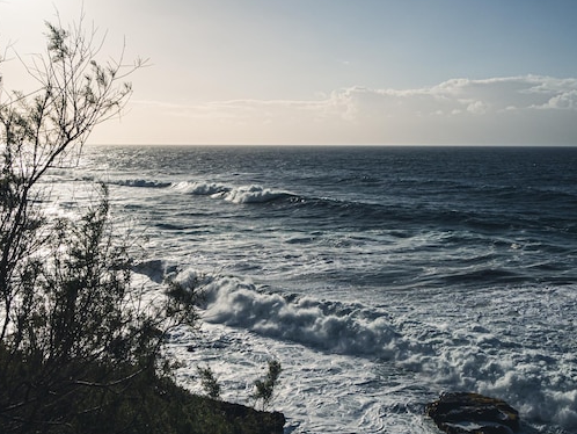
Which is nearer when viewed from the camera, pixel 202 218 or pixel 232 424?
pixel 232 424

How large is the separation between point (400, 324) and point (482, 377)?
3.19 meters

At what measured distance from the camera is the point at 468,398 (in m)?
10.2

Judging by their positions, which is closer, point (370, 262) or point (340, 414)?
point (340, 414)

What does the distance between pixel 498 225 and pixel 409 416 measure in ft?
86.3

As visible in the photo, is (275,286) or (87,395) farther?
(275,286)

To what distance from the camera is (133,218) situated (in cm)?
3375

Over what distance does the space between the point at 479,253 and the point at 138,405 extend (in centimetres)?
2181

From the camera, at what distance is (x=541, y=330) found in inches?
558

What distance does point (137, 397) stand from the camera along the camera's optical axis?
21.6 feet

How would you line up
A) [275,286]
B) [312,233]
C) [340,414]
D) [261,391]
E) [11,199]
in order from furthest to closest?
[312,233]
[275,286]
[340,414]
[261,391]
[11,199]

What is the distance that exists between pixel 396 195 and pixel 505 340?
38.0 metres

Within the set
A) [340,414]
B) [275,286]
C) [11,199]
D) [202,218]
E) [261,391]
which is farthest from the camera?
[202,218]

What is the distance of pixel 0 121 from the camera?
583cm

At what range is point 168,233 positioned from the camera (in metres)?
29.9

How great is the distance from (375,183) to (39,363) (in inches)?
2347

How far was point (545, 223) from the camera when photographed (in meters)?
33.9

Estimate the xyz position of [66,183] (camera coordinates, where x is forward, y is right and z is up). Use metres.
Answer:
(60.95, -28.48, 4.24)

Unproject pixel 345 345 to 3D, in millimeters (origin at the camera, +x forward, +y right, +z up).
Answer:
(13768, 1613, -3609)

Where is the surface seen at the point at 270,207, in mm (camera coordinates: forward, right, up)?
(42650, -1597, 878)

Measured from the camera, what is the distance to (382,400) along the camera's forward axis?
10.5 meters

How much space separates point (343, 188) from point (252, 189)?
43.0 feet

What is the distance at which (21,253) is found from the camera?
230 inches
